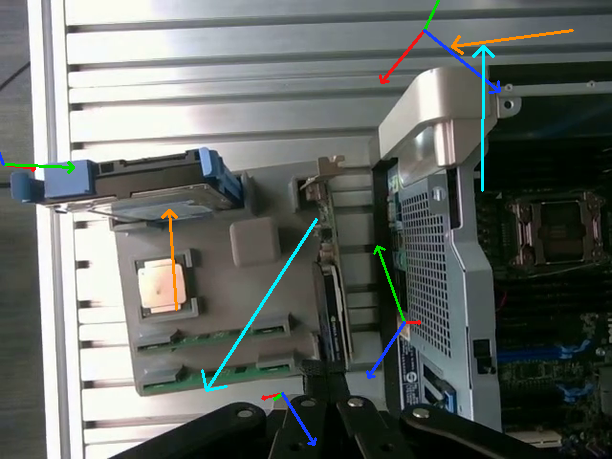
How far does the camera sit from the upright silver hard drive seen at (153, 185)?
22.4 cm

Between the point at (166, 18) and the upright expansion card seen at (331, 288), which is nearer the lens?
the upright expansion card seen at (331, 288)

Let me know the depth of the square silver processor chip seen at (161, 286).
35.5 cm

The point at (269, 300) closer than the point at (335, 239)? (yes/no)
no

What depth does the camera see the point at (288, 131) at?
38.5 cm

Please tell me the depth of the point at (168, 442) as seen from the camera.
8.4 cm

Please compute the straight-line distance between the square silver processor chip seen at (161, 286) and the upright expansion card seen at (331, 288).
16.6 cm

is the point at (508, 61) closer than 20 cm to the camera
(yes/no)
no

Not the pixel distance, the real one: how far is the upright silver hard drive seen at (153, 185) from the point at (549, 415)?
41.1 cm

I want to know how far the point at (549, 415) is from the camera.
36.2 cm

